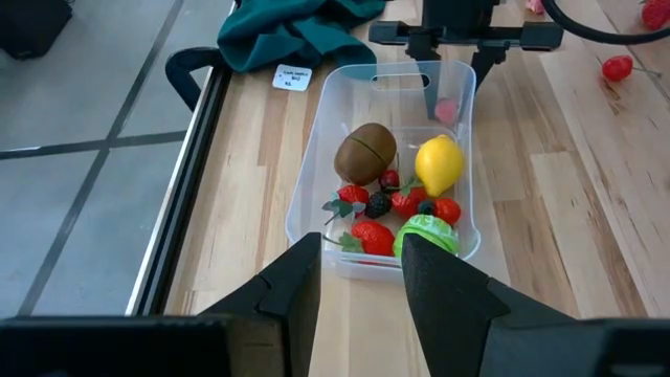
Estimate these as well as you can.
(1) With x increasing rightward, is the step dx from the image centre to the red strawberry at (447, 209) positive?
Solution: Yes
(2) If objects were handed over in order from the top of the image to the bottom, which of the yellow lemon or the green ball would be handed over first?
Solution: The yellow lemon
